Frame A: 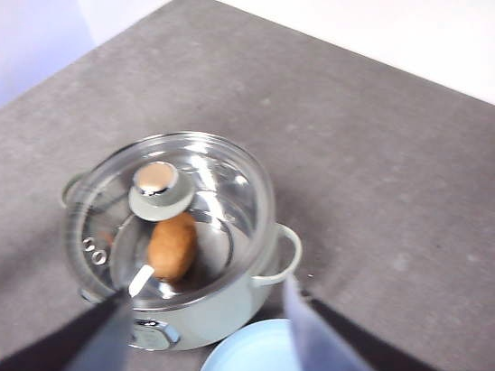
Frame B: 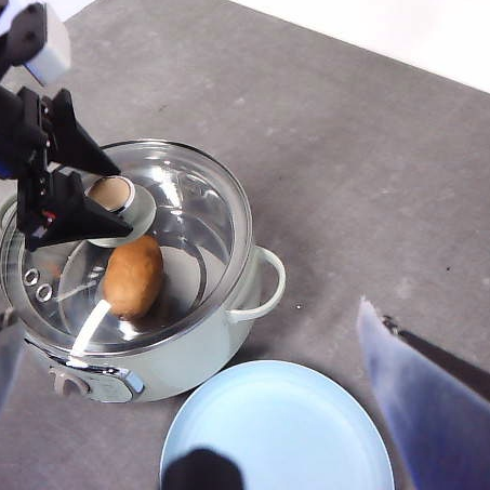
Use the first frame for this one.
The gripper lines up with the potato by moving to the left.
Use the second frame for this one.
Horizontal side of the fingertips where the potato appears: left
